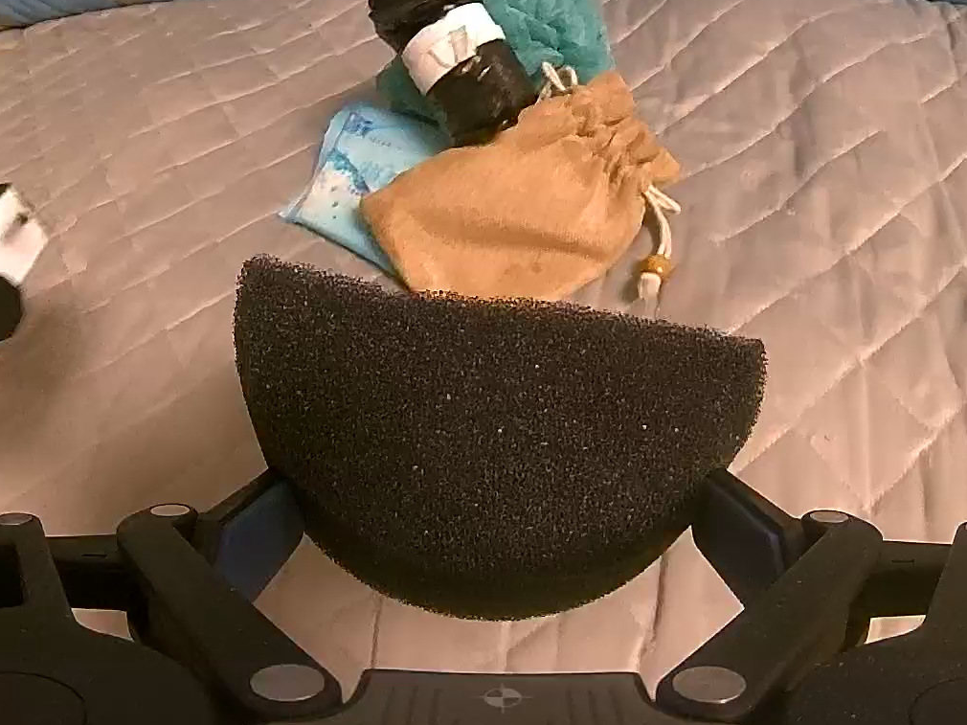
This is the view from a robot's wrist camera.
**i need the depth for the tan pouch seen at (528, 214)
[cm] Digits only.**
30

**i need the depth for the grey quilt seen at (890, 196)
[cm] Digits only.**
31

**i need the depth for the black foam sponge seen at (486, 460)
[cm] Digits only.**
13

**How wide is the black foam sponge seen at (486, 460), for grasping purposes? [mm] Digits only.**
61

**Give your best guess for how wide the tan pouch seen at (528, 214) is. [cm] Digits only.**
7

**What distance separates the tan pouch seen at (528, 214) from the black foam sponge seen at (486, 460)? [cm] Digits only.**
18

